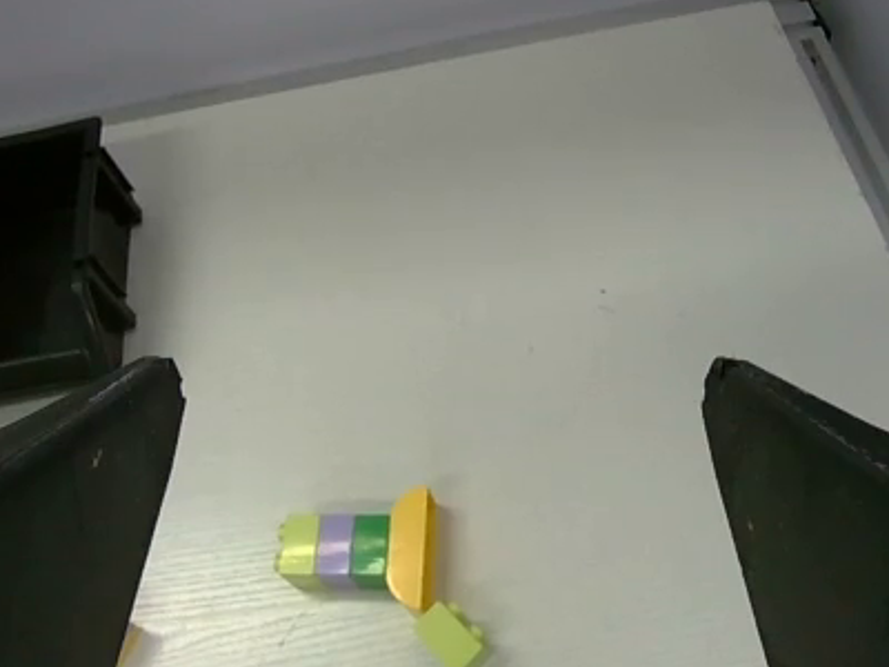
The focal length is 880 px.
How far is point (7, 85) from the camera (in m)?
0.693
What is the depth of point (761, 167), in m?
0.579
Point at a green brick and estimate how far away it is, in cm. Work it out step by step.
Location: (372, 525)
Edge pixels: (370, 516), (370, 588)
Apparent span = 588 - 516 = 72 px
True span ≈ 3.5 cm
Distance = focal length · true span / apparent span = 880 · 3.5 / 72 = 42.8 cm
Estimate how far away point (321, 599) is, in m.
0.470
